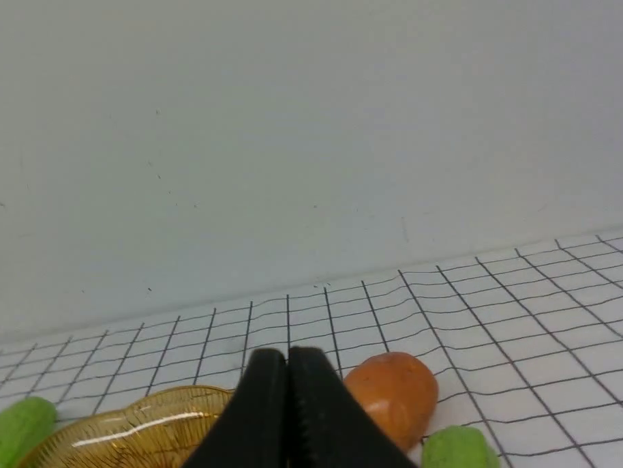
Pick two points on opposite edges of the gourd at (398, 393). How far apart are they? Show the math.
Actual span: about 6.1 cm
Edge pixels: (369, 359), (427, 425)
Apparent span = sqrt((427 - 369)^2 + (425 - 359)^2) = 88 px
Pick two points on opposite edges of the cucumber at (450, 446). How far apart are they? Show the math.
Actual span: about 3.8 cm
Edge pixels: (424, 446), (489, 446)
Apparent span = 489 - 424 = 65 px
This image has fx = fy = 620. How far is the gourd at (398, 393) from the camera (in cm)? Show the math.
Distance = focal length * actual span / apparent span = 620 * 6.1 / 88 = 43.0 cm
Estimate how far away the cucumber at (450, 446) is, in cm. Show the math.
Distance = focal length * actual span / apparent span = 620 * 3.8 / 65 = 36.2 cm
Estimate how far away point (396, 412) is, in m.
0.422
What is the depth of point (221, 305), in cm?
82.1
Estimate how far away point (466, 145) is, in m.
0.756
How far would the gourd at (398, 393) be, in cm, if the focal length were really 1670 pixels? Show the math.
Distance = focal length * actual span / apparent span = 1670 * 6.1 / 88 = 115.8 cm
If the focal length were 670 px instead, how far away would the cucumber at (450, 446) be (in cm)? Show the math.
Distance = focal length * actual span / apparent span = 670 * 3.8 / 65 = 39.2 cm
